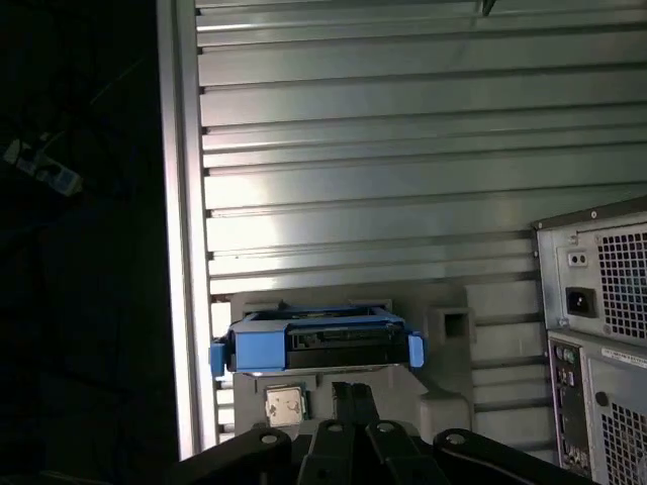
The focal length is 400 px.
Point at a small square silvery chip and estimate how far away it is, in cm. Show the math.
Pixel: (286, 404)
Edge pixels: (265, 408), (304, 404)
Size in pixels = √((304 − 265)² + (408 − 404)²) = 39 px
Real size ≈ 3.4 cm
Depth = focal length × real size ÷ size in pixels = 400 × 3.4 ÷ 39 = 34.9 cm
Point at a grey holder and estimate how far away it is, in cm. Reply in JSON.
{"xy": [445, 404], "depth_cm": 22.6}
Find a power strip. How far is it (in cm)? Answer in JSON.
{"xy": [41, 167], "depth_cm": 116.1}
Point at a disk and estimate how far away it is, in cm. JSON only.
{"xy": [319, 345], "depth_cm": 21.6}
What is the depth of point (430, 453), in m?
0.105
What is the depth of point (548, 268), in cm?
36.6
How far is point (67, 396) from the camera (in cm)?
115.3
